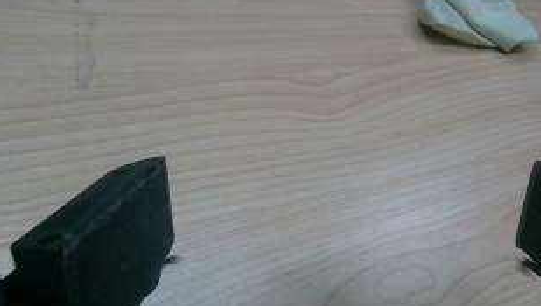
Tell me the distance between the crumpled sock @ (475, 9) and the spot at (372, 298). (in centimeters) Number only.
24.4
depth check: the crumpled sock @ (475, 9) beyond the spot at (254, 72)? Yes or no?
Yes
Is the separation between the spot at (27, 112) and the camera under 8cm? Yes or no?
No
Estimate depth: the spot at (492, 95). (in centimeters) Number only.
22.4
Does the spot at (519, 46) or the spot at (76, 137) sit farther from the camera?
spot at (519, 46)
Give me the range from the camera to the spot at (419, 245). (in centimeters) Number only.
14.4
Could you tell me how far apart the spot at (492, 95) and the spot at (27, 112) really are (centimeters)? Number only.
25.1
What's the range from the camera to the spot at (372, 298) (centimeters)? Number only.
12.8
